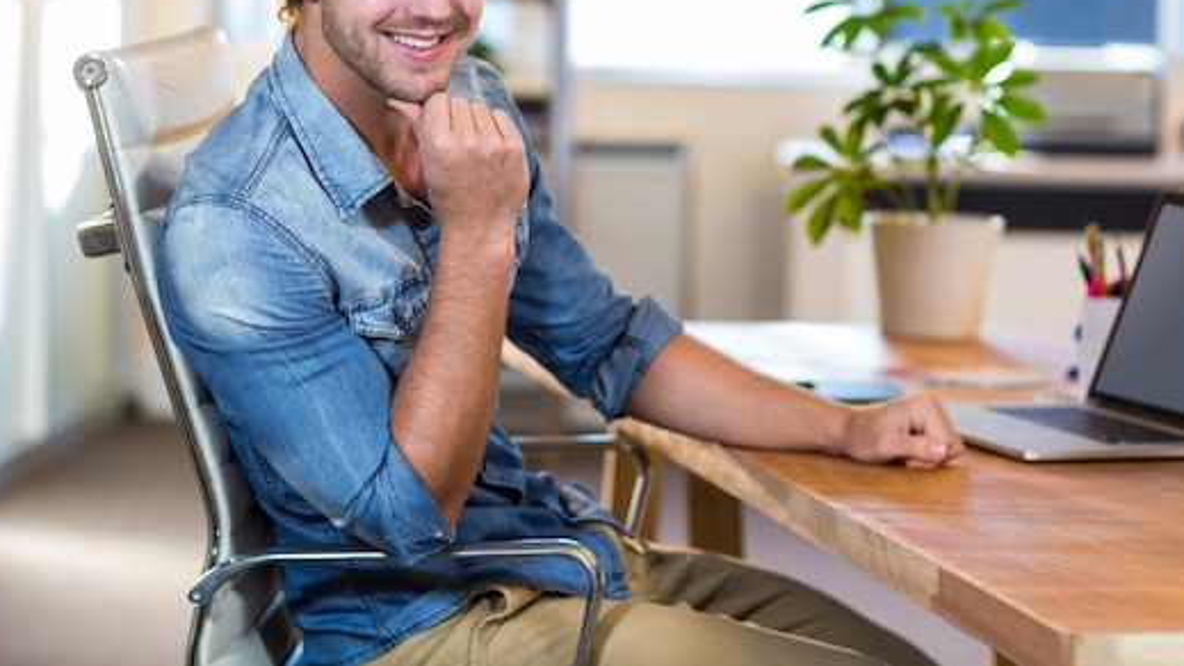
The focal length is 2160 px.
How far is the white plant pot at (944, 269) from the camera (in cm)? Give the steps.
Edge pixels: (868, 226), (1004, 226)
Physical size across the line of sight ≈ 17.7 cm
Size in the image = 1004 − 868 = 136 px
Depth = focal length × physical size / size in the image = 2160 × 17.7 / 136 = 281.1 cm
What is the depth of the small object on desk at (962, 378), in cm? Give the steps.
Edge pixels: (897, 378), (1049, 378)
Physical size across the line of sight ≈ 17.6 cm
Size in the image = 1049 − 897 = 152 px
Depth = focal length × physical size / size in the image = 2160 × 17.6 / 152 = 250.1 cm
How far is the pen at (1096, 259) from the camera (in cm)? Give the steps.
Edge pixels: (1091, 223), (1103, 294)
Physical size across the line of sight ≈ 8.4 cm
Size in the image = √((1103 − 1091)² + (294 − 223)²) = 72 px
Depth = focal length × physical size / size in the image = 2160 × 8.4 / 72 = 252.0 cm
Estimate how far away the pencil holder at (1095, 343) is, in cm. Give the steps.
Edge pixels: (1117, 297), (1080, 394)
Physical size across the line of sight ≈ 11.7 cm
Size in the image = √((1117 − 1080)² + (394 − 297)²) = 104 px
Depth = focal length × physical size / size in the image = 2160 × 11.7 / 104 = 243.0 cm
